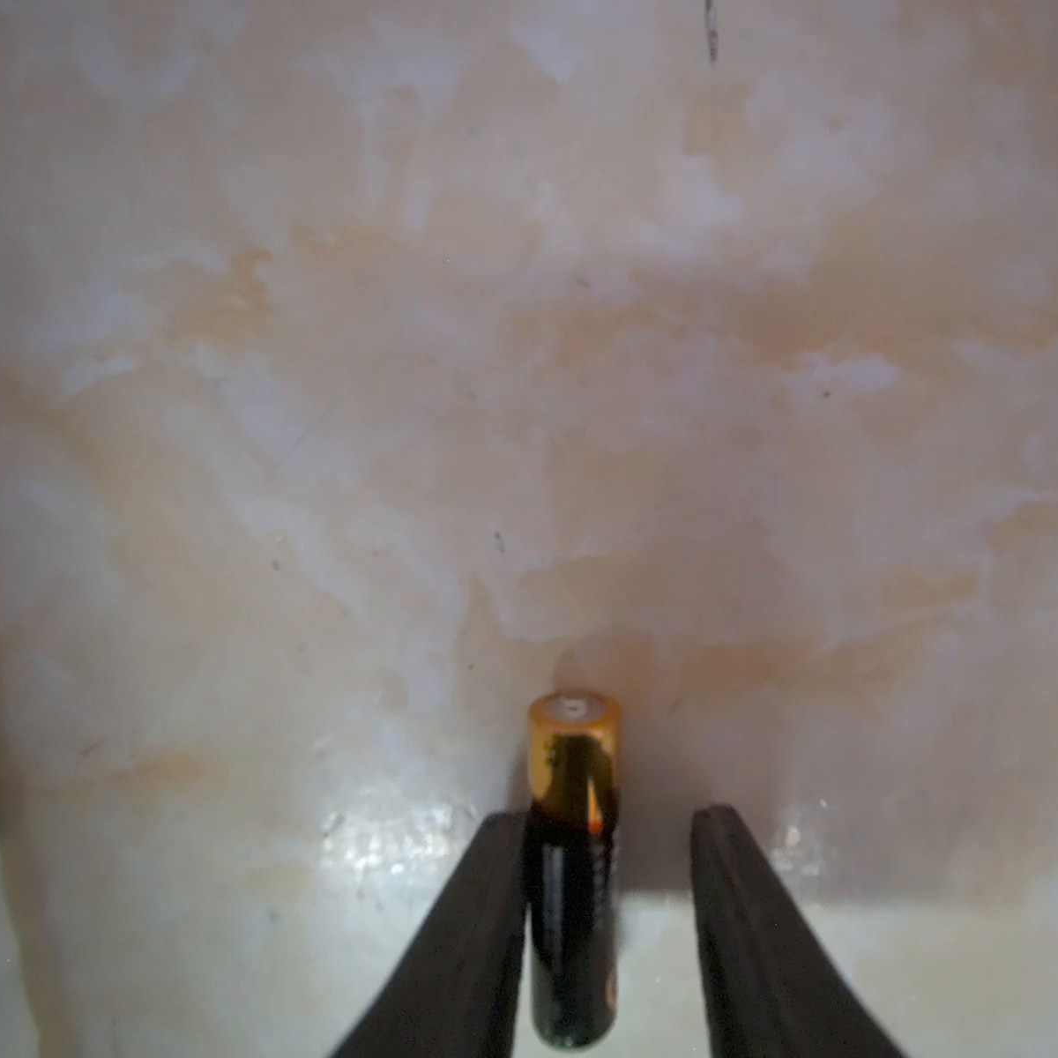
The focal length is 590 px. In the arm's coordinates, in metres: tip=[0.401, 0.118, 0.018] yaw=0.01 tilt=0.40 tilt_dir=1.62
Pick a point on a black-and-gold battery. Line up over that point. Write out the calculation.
Black-and-gold battery: pixel (571, 718)
Spot straight below the gripper: (607, 860)
Error right in the image ≈ -0.005 m
Error up in the image ≈ 0.024 m
Image right, in the arm's axes = (cos(yaw), sin(yaw)) = (cos(0.01), sin(0.01)) = (1.000, 0.010)
Image up, in the arm's axes = (-sin(yaw), cos(yaw)) = (-0.010, 1.000)
Move = error right × image right + error up × image up = -0.005 × (1.000, 0.010) + 0.024 × (-0.010, 1.000) = (-0.005, 0.024) m
New position = tip + move = (0.401, 0.118) + (-0.005, 0.024) = (0.396, 0.142) m
Distance to move = √((-0.005)² + 0.024²) = 0.025 m
Already lined up (within 0.02 m)? 0.025 ≥ 0.02, so no
